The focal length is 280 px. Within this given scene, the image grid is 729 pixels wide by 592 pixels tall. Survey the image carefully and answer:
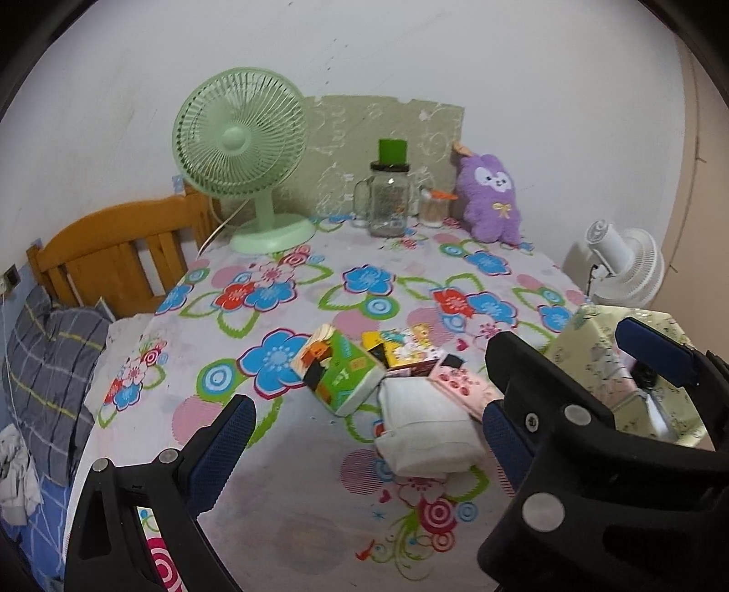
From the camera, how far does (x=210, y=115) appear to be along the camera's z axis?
0.27m

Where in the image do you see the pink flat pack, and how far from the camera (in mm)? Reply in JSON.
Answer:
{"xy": [460, 380], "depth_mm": 223}

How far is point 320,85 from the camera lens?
0.42 meters

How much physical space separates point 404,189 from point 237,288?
0.33 m

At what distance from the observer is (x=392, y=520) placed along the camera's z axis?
0.15 meters

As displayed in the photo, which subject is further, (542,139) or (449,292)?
(542,139)

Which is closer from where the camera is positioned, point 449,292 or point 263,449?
point 263,449

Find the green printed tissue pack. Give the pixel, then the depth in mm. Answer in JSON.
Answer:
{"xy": [340, 371], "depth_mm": 219}

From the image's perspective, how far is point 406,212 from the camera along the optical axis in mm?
487

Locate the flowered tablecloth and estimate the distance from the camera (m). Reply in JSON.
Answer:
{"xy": [283, 460], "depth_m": 0.189}

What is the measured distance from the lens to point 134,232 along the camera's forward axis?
51.1 centimetres

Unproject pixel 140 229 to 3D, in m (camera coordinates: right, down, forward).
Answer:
(-0.577, -0.225, 0.510)

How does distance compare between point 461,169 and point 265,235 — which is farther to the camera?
point 461,169

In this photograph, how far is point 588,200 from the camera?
0.60 meters

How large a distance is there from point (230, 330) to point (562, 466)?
32.9cm

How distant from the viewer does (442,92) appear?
1.446 feet

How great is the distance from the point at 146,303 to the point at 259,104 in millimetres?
682

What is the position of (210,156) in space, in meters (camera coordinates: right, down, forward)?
(-0.223, -0.229, 0.304)

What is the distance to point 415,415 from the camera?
198 millimetres
